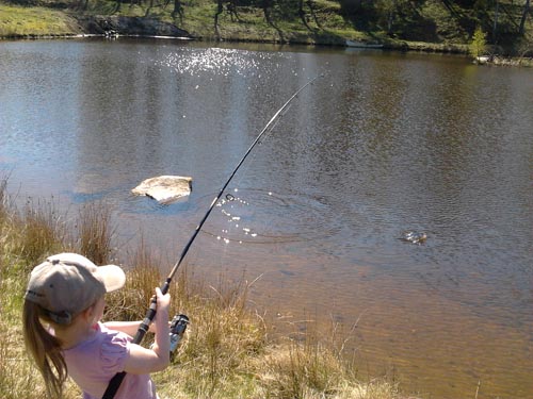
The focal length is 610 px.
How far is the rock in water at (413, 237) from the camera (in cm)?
781.2
